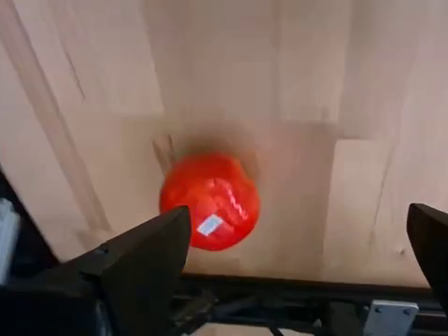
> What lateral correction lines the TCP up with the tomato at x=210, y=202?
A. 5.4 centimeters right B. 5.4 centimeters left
B
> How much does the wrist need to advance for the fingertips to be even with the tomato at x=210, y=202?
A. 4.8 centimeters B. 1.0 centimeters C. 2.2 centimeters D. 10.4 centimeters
D
